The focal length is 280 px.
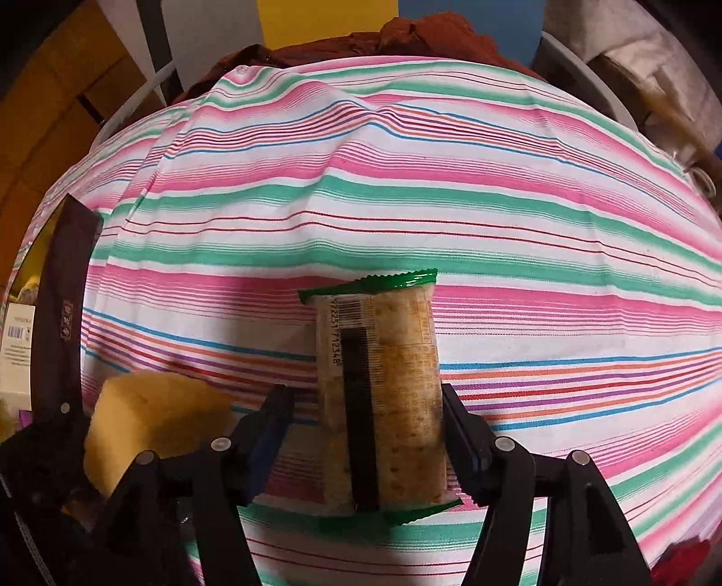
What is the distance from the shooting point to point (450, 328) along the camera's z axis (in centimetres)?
12.5

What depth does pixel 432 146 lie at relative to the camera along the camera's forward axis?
6.19 inches

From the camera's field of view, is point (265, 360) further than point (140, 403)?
Yes

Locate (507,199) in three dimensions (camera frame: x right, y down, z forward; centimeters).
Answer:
(9.1, -7.2, 14.3)

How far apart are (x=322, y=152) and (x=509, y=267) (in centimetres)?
13.7

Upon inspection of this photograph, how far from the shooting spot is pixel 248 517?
0.104 metres

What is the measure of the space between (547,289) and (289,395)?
0.457 feet

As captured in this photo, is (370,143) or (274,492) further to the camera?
(370,143)

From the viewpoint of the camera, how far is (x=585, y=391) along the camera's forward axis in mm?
107

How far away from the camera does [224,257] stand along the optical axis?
14.7 cm

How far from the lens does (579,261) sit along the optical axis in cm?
12.7

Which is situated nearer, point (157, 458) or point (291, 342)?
point (157, 458)

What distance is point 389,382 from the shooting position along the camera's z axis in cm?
10.1

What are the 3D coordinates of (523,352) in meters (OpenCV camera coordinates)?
(0.080, 0.018, 0.118)

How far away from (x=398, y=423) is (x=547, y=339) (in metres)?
0.088

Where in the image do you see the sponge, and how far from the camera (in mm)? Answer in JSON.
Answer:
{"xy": [149, 419], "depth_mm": 75}

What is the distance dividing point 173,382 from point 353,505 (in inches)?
3.42

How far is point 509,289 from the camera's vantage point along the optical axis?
5.04 inches
